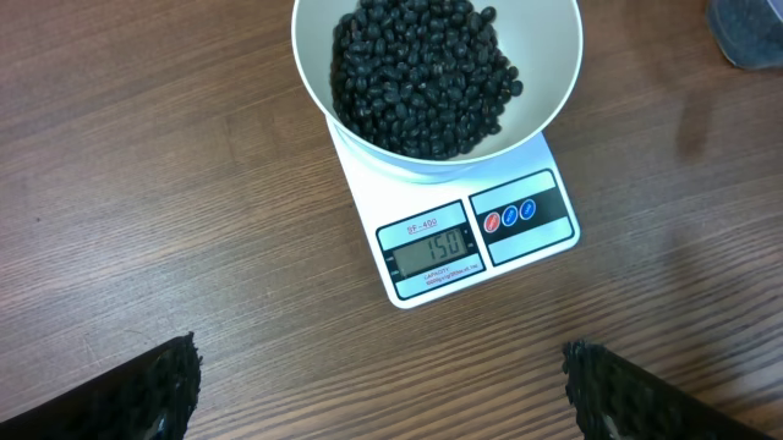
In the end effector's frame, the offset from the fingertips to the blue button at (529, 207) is 4.0 in to the right, 1.9 in down and 7.8 in forward.
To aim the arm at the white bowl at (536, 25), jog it 3.8 in to the right and 2.9 in up.
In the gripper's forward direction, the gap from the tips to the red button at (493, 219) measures 7.6 in.
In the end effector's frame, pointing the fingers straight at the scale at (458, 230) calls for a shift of 1.9 in to the right and 2.4 in down.
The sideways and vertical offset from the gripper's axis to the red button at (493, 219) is 2.9 in to the right and 2.2 in down.
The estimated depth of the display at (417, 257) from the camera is 11.4 in.
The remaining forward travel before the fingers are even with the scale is 7.4 in.
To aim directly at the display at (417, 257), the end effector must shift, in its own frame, down.
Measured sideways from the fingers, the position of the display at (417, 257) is 0.7 in to the right.
